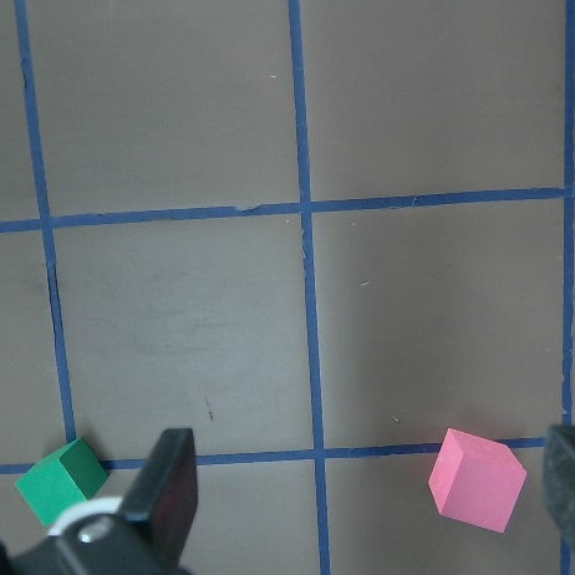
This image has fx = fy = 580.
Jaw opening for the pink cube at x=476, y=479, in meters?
~0.081 m
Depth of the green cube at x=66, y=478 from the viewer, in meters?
~0.515 m
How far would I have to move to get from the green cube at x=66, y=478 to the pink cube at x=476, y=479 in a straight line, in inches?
~14.1 in
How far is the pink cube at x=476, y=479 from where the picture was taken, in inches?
~19.5 in
